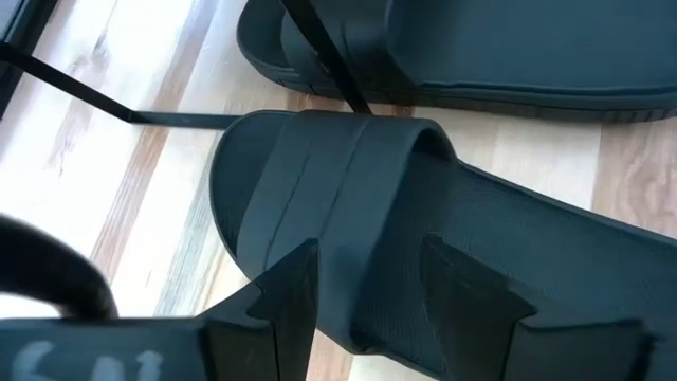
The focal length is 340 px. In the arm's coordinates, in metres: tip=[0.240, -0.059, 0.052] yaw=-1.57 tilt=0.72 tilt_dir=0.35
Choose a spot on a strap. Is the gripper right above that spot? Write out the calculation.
Strap: at (323, 197)
Where the gripper would land: (376, 257)
Error right in the image ≈ -0.020 m
Error up in the image ≈ 0.024 m
Image right, in the arm's axes = (cos(yaw), sin(yaw)) = (cos(-1.57), sin(-1.57)) = (0.001, -1.000)
Image up, in the arm's axes = (-sin(yaw), cos(yaw)) = (1.000, 0.001)
Move = error right × image right + error up × image up = -0.020 × (0.001, -1.000) + 0.024 × (1.000, 0.001) = (0.024, 0.020) m
Goal = tip + move = (0.240, -0.059) + (0.024, 0.020) = (0.264, -0.039) m
Distance to move = √(0.024² + 0.020²) = 0.031 m
Lined up (within 0.02 m)? 0.031 ≥ 0.02, so no
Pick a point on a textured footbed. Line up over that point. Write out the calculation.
Textured footbed: at (598, 264)
Where the gripper would land: (376, 257)
Error right in the image ≈ 0.076 m
Error up in the image ≈ -0.002 m
Image right, in the arm's axes = (cos(yaw), sin(yaw)) = (cos(-1.57), sin(-1.57)) = (0.001, -1.000)
Image up, in the arm's axes = (-sin(yaw), cos(yaw)) = (1.000, 0.001)
Move = error right × image right + error up × image up = 0.076 × (0.001, -1.000) + (-0.002) × (1.000, 0.001) = (-0.002, -0.076) m
Goal = tip + move = (0.240, -0.059) + (-0.002, -0.076) = (0.238, -0.135) m
Distance to move = √((-0.002)² + (-0.076)²) = 0.076 m
Lined up already (within 0.02 m)? 0.076 ≥ 0.02, so no
